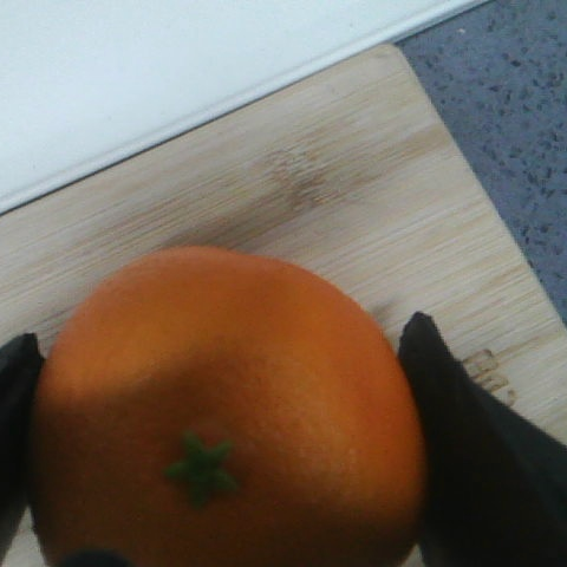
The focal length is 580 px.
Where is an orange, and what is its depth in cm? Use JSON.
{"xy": [225, 422], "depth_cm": 8.3}
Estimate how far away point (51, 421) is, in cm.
9.3
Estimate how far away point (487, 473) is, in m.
0.083
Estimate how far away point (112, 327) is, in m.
0.093
